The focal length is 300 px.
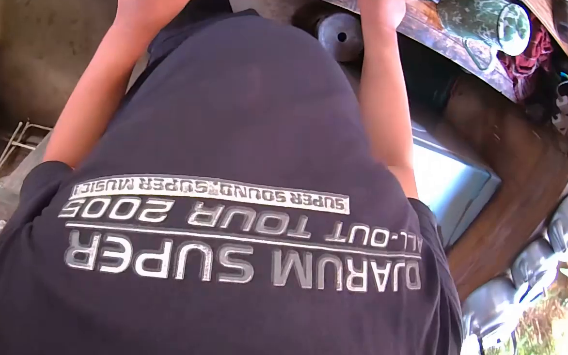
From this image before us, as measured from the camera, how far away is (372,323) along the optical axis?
0.190 meters

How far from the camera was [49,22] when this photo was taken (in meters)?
1.114

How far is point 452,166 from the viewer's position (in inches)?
33.87

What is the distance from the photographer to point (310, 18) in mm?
1847

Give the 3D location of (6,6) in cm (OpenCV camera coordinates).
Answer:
(-153.2, -100.9, 93.7)

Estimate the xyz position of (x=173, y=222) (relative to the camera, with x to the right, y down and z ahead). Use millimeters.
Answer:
(-66, 28, 173)

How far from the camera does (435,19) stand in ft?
1.799

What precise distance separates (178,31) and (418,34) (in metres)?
0.514

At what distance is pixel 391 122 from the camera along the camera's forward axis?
44.6cm

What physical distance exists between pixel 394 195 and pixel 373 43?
317 millimetres

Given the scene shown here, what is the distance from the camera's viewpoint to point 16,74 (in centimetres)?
128.5

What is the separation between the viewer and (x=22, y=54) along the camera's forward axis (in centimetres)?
120.5

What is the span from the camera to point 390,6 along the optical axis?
17.35 inches

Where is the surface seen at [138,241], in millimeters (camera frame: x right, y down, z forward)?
(-85, 39, 161)

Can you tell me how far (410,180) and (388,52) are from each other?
212 mm
